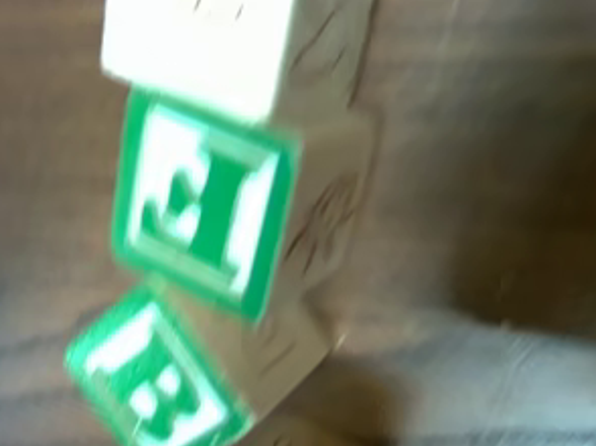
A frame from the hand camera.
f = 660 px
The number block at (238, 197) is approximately three centimetres in width.
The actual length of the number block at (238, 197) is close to four centimetres.
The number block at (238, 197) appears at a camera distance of ten centimetres.
